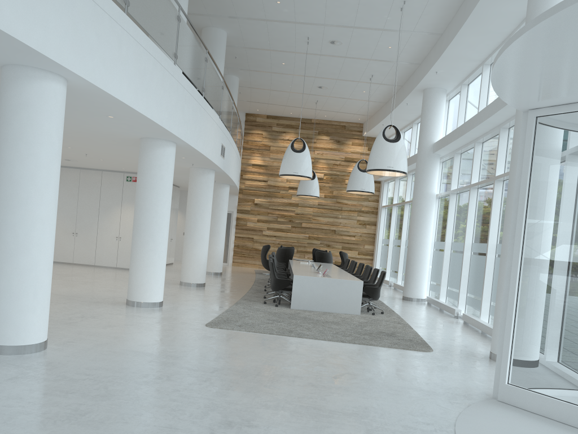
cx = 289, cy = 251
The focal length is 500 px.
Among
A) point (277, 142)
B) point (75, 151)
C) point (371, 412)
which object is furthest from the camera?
point (277, 142)

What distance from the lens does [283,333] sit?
797cm

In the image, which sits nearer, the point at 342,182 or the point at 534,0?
the point at 534,0

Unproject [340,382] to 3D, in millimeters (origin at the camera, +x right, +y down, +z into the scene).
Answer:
(574, 1448, 5559)

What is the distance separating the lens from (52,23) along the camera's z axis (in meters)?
4.97

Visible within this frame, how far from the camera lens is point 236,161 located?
16.0 meters

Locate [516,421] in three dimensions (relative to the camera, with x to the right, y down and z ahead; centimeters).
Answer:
(216, 162, 476)

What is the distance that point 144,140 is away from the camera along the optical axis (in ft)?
30.0

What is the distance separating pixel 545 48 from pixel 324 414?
136 inches

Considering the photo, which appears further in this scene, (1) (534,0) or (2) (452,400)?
(1) (534,0)

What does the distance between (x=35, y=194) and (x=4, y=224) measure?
45cm

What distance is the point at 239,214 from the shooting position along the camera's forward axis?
866 inches

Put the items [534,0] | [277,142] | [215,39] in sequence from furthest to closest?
[277,142]
[215,39]
[534,0]

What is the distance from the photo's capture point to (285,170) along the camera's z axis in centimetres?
1283

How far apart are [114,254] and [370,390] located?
40.8 feet

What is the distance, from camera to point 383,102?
59.5 feet

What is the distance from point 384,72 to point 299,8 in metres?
4.57

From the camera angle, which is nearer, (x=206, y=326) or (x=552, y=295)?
(x=552, y=295)

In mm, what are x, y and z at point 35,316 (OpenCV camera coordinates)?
(-2817, 721, 5558)

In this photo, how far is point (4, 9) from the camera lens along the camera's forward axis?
4325 mm

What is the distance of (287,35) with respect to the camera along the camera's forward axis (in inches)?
510

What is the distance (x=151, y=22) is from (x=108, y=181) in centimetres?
942

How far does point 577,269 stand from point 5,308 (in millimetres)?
5888
